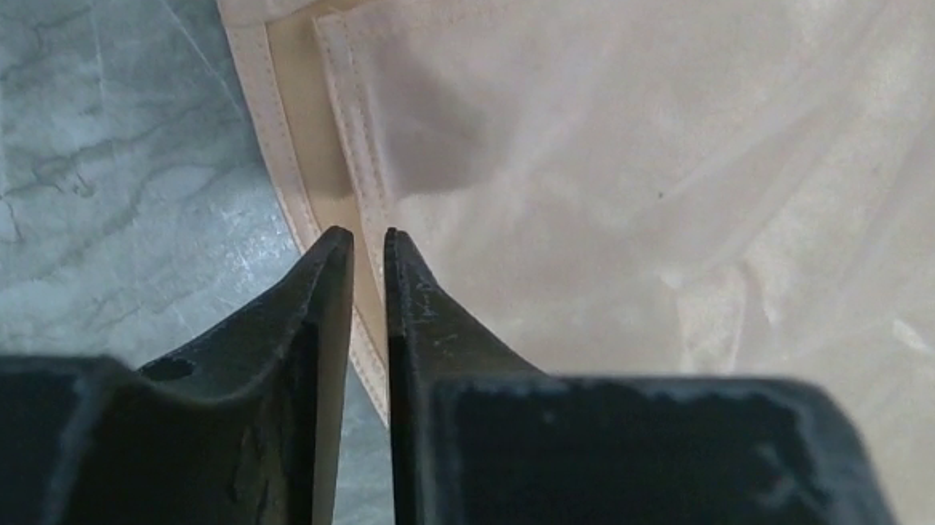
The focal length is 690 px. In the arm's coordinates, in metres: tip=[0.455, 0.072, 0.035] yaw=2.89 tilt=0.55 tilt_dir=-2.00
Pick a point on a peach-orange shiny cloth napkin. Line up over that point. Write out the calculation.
Peach-orange shiny cloth napkin: pixel (682, 76)
Spot straight below the gripper: (361, 200)
Gap right in the picture ≈ 0.079 m
Gap up in the picture ≈ 0.031 m
Picture right, in the arm's axes = (cos(yaw), sin(yaw)) = (cos(2.89), sin(2.89)) = (-0.969, 0.249)
Picture up, in the arm's axes = (-sin(yaw), cos(yaw)) = (-0.249, -0.969)
Move = gap right * picture right + gap up * picture up = 0.079 * (-0.969, 0.249) + 0.031 * (-0.249, -0.969) = (-0.084, -0.010) m
Goal = tip + move = (0.455, 0.072) + (-0.084, -0.010) = (0.371, 0.062) m
Distance to move = sqrt((-0.084)^2 + (-0.010)^2) = 0.085 m
Lined up before moving (within 0.02 m)? 0.085 >= 0.02, so no
